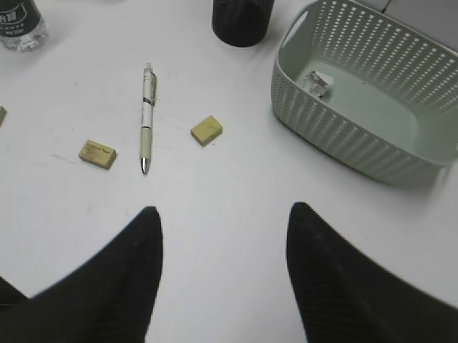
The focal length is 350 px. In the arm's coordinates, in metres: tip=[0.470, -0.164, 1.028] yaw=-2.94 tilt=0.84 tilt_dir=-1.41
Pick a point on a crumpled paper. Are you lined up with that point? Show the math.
Crumpled paper: pixel (318, 80)
Where the gripper would land if lowered vertically: (212, 285)
Gap right in the picture ≈ 0.124 m
Gap up in the picture ≈ 0.227 m
Picture right, in the arm's axes = (cos(yaw), sin(yaw)) = (cos(-2.94), sin(-2.94)) = (-0.980, -0.200)
Picture up, in the arm's axes = (-sin(yaw), cos(yaw)) = (0.200, -0.980)
Move = gap right × picture right + gap up × picture up = 0.124 × (-0.980, -0.200) + 0.227 × (0.200, -0.980) = (-0.076, -0.247) m
Target = tip + move = (0.470, -0.164) + (-0.076, -0.247) = (0.394, -0.411) m
Length of the move = √((-0.076)² + (-0.247)²) = 0.258 m
Lined up (within 0.02 m)? 0.258 ≥ 0.02, so no
